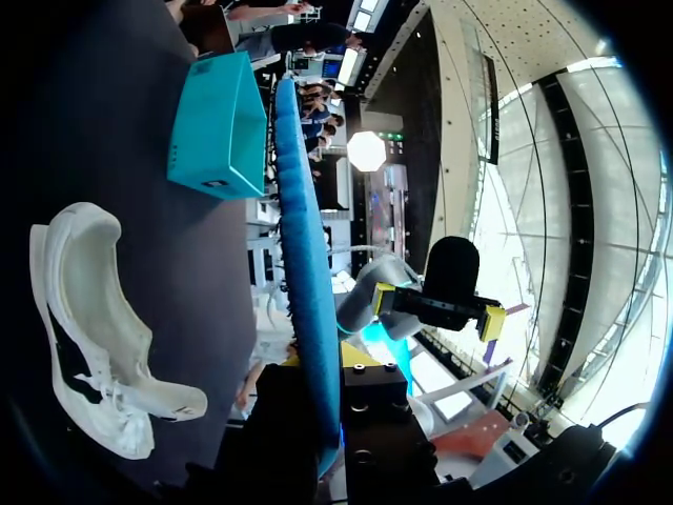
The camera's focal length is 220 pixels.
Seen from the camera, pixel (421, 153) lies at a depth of 5.51 meters.
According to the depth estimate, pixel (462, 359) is 4.14 meters from the camera.
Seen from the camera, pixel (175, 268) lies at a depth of 0.37 meters.
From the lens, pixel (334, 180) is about 5.84 meters away.
